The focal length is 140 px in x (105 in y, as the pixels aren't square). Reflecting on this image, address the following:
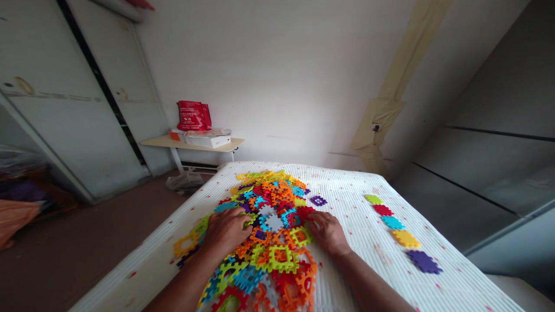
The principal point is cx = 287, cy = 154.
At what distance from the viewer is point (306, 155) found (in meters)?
1.413

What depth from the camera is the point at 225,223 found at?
0.969 feet

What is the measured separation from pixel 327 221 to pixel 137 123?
1835mm

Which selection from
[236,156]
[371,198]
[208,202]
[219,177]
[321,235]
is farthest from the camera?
[236,156]

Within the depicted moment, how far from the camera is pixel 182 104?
3.960 ft

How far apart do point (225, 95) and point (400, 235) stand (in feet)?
5.126

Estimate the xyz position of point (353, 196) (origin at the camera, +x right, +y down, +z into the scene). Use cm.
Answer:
(27.0, 23.2, 56.3)

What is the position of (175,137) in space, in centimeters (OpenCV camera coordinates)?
(-106.8, -21.2, 129.5)

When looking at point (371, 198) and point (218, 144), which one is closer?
point (371, 198)

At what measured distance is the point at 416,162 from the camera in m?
0.994

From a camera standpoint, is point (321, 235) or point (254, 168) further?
point (254, 168)

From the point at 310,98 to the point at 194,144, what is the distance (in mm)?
1094

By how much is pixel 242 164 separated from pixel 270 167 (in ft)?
0.504

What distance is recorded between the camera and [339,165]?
4.919ft

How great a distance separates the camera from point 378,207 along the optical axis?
0.507 meters

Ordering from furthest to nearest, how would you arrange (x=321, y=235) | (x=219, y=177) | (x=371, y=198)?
(x=219, y=177)
(x=371, y=198)
(x=321, y=235)

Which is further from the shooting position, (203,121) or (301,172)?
(203,121)

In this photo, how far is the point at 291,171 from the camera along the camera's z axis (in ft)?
2.306

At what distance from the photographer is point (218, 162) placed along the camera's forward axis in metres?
1.706

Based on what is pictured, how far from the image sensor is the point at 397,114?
1158 mm

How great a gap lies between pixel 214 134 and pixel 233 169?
2.641 feet

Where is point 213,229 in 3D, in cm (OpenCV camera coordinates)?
(-16.1, 21.6, 29.5)

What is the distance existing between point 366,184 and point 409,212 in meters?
0.195
